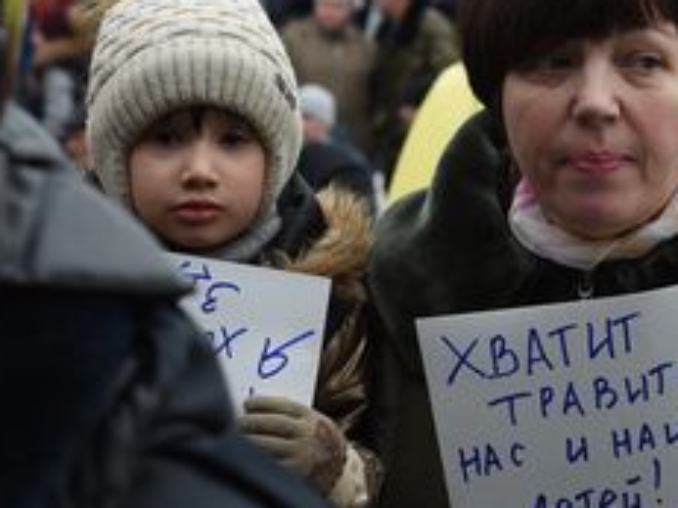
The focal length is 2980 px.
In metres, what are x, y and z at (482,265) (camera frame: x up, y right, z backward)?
(-0.01, 0.17, -3.64)

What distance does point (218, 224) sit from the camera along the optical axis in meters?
3.93

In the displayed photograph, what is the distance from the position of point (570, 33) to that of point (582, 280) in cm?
30

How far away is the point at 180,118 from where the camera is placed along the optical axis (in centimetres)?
397

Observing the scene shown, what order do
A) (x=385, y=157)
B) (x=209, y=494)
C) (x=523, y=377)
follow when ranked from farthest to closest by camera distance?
(x=385, y=157), (x=523, y=377), (x=209, y=494)

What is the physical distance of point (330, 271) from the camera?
385 cm

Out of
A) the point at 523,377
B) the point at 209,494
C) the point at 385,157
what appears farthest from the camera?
the point at 385,157

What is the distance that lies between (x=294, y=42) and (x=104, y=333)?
39.6 feet

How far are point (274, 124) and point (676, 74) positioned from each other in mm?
650

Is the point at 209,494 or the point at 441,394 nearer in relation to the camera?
the point at 209,494

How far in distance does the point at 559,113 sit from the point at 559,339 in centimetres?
27

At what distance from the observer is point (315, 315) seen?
12.1 feet

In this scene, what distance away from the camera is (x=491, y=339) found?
3552mm

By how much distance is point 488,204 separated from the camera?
12.0 feet

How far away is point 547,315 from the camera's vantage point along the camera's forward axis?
353 cm

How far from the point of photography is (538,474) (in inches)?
140

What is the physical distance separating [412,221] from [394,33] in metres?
9.96

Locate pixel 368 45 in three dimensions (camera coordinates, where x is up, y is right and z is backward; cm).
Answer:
(96, 13, -1375)

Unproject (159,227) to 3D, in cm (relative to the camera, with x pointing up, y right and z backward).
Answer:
(3, -24, -394)

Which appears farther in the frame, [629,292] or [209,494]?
[629,292]

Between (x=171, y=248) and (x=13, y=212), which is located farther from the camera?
(x=171, y=248)

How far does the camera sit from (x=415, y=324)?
3639 mm

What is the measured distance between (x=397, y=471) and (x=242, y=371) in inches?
9.1
